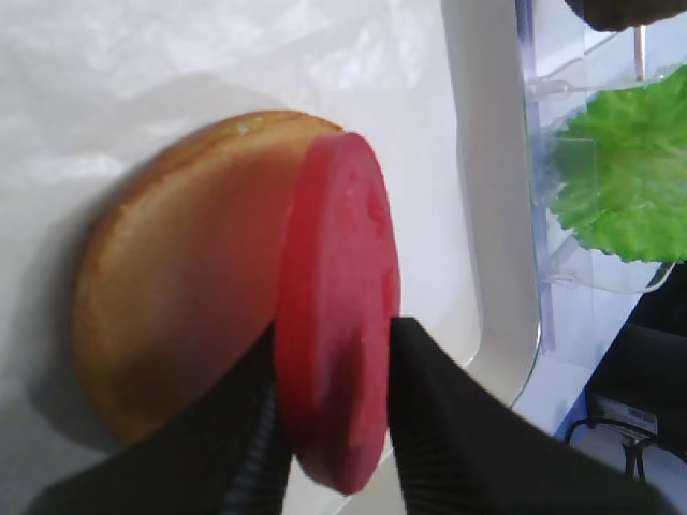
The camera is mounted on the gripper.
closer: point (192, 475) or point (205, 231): point (192, 475)
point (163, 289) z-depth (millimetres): 110
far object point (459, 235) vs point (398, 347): point (459, 235)
